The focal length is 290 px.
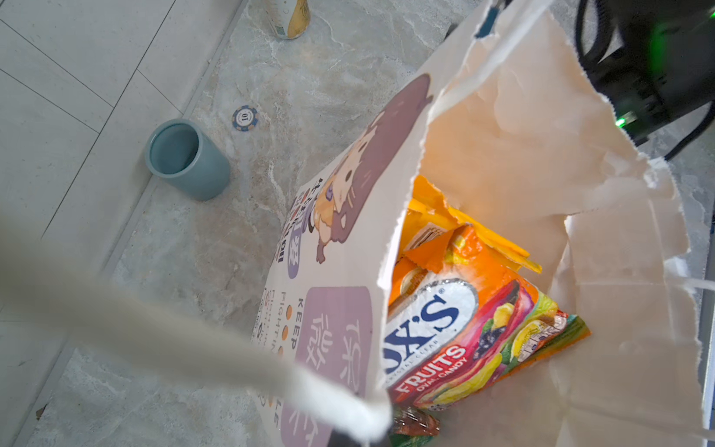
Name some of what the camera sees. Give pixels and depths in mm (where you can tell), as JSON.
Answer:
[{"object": "blue-grey cup", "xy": [186, 160]}, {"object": "poker chip", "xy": [244, 117], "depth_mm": 458}, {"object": "green-and-gold can", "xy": [285, 2], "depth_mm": 436}]

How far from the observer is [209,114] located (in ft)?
1.54

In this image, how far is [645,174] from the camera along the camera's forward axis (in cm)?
17.8

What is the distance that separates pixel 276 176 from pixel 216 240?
11.9cm

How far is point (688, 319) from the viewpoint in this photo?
0.17m

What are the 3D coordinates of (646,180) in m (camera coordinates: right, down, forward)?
(0.177, -0.024, 0.181)

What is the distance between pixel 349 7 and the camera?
50.3 centimetres

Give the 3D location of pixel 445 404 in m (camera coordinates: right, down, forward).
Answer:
(0.063, 0.122, 0.203)

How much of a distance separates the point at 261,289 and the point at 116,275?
0.708ft

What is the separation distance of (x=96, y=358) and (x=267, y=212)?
0.28 m

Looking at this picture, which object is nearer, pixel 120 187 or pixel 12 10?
pixel 12 10

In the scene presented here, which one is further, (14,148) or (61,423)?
(61,423)

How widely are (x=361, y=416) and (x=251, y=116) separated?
0.46 meters

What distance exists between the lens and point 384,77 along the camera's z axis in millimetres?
459

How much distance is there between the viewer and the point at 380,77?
0.46 metres

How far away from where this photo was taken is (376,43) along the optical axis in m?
0.48

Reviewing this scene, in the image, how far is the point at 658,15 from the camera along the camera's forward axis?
15.1cm

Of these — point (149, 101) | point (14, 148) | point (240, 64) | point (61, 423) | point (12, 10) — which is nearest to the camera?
point (12, 10)
